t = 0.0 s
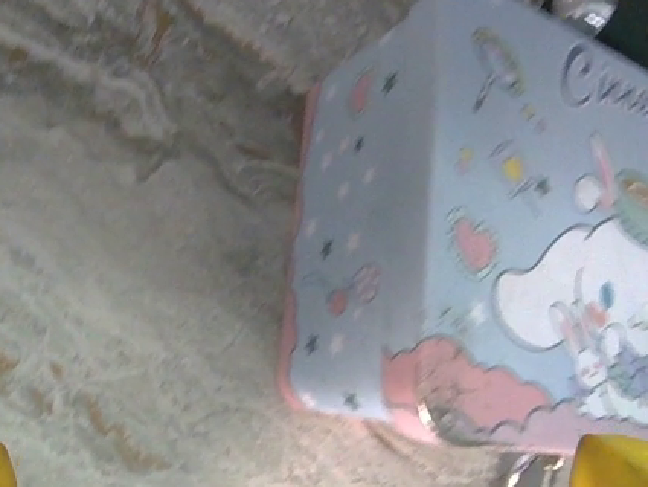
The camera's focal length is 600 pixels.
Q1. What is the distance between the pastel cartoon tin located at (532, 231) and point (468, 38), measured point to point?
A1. ~5.6 centimeters

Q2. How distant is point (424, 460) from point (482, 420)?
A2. ~9.2 centimeters

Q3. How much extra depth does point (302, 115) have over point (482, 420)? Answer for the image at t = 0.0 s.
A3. ~7.7 centimeters

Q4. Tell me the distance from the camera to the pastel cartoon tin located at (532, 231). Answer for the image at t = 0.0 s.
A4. ~17.0 centimeters

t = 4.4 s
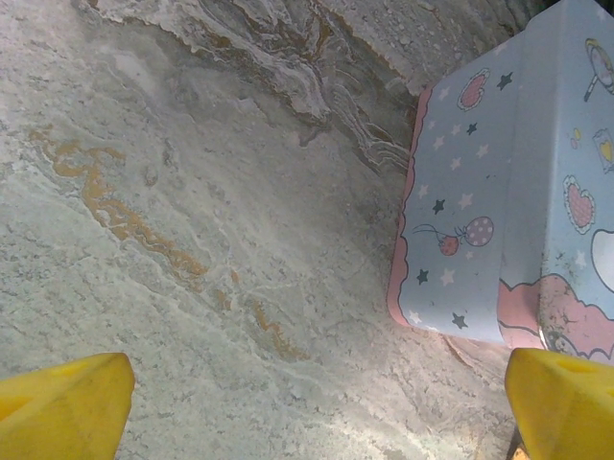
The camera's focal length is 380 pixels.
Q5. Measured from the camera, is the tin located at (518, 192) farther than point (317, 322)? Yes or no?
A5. no

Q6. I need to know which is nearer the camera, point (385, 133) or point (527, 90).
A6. point (527, 90)

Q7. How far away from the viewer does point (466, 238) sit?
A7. ~13.9 centimeters

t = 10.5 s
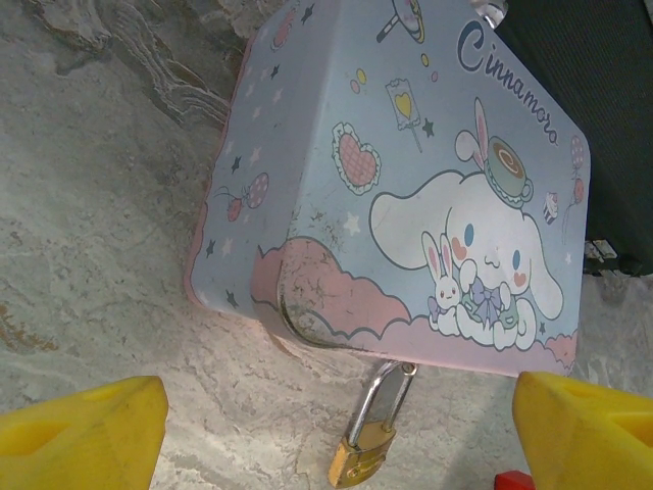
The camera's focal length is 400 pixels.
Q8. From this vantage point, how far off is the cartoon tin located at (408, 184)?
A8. ~12.2 centimeters

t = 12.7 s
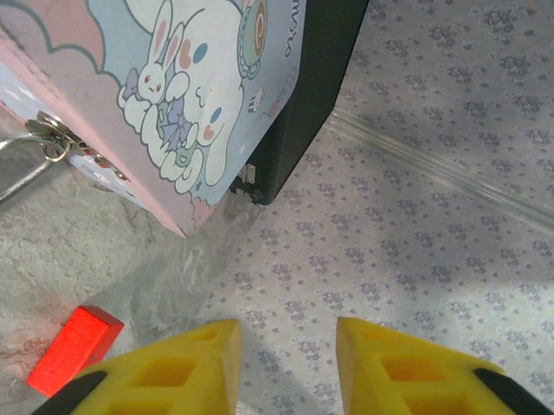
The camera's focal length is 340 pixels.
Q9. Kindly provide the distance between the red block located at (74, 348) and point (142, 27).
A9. ~25.0 centimeters

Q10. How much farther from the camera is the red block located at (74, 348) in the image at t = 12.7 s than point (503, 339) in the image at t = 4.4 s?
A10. 12.9 centimeters

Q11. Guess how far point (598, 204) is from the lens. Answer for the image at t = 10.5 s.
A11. ~26.5 centimeters

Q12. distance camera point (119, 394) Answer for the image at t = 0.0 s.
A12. ~17.4 centimeters

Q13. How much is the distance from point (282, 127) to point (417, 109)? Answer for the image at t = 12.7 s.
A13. ~58.5 centimeters

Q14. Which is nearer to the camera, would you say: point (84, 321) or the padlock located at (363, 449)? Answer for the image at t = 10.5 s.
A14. point (84, 321)

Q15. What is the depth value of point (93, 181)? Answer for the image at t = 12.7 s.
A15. ~20.7 centimeters

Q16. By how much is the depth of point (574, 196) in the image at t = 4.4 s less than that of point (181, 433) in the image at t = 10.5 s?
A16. 3.1 centimeters

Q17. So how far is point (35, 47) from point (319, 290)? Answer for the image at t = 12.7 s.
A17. ~73.5 centimeters

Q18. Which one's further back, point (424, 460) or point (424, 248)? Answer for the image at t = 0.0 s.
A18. point (424, 460)

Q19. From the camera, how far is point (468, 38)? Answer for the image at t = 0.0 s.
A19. ~16.7 centimeters

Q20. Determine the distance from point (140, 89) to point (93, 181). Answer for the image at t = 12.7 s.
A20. ~13.6 centimeters

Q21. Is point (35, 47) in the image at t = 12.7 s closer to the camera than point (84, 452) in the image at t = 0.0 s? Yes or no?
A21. yes

